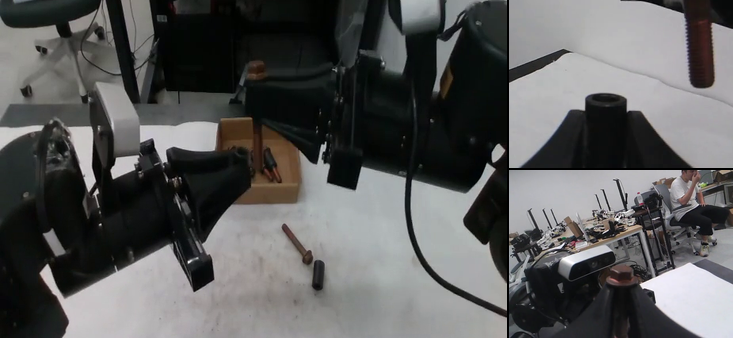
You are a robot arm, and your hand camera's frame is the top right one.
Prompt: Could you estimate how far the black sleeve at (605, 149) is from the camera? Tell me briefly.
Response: 10.9 cm or so.

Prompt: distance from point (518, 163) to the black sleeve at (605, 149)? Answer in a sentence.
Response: It comes to 37.0 cm.

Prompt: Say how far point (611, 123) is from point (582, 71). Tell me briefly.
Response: Best guess: 65.7 cm.

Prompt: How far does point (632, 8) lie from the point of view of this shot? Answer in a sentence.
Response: The depth is 72.7 cm.

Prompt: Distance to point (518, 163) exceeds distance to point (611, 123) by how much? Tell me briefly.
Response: 32.7 cm more distance.

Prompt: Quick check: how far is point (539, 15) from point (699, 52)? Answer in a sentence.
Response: It's about 83.4 cm.

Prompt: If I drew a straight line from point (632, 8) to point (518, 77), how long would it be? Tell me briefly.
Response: 33.6 cm or so.

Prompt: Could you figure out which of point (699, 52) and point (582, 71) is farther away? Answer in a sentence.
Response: Point (582, 71) is more distant.

